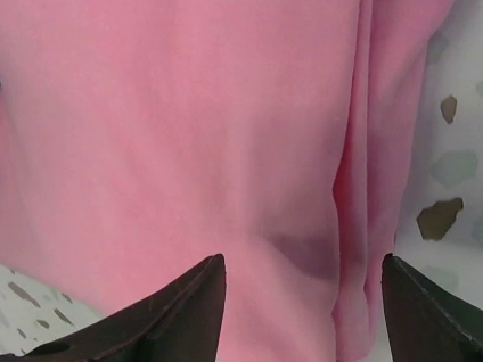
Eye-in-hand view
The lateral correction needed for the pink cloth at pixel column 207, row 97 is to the left.
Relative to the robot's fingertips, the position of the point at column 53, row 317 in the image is lower.
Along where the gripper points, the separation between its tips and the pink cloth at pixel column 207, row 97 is 5.2 centimeters.
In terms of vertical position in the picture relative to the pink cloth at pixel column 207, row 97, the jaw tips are further down.
